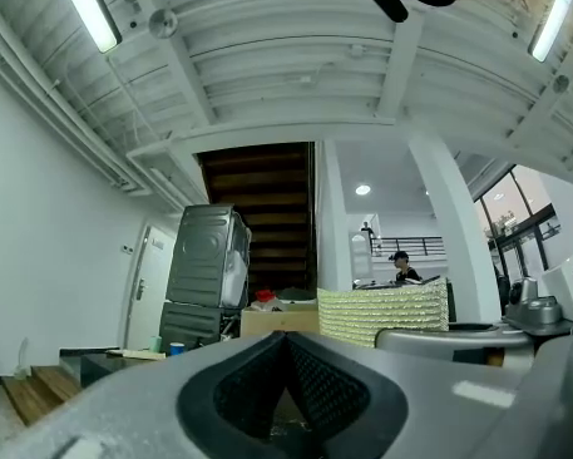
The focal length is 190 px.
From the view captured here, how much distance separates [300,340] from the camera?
10.0 cm

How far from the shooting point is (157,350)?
782 millimetres

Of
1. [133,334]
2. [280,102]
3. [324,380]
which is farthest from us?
[133,334]

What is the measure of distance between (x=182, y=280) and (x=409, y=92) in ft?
8.357

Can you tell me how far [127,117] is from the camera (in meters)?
1.504

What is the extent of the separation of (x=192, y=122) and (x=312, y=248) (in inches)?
85.66

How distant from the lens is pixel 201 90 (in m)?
1.364

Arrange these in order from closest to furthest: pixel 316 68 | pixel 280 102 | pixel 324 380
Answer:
1. pixel 324 380
2. pixel 316 68
3. pixel 280 102

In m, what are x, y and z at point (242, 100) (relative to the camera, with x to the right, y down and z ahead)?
(-0.401, -1.207, 1.565)

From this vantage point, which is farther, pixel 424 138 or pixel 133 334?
pixel 133 334

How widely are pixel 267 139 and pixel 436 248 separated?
143.62 inches

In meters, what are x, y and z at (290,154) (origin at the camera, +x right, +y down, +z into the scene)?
(0.042, -0.789, 1.933)

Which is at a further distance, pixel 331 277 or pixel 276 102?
pixel 276 102

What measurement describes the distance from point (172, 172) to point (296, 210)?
5.584 ft

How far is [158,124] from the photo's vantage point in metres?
1.685

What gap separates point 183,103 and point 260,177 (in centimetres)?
111.9

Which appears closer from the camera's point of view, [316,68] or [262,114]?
[316,68]

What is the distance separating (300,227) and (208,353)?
2.473 meters

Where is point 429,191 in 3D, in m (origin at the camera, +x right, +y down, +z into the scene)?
(1.183, -0.328, 1.355)

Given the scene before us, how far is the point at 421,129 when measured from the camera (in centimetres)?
139.5

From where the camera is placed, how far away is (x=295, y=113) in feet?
5.335

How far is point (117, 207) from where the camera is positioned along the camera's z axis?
6.808ft

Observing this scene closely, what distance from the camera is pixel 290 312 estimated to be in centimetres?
90.7
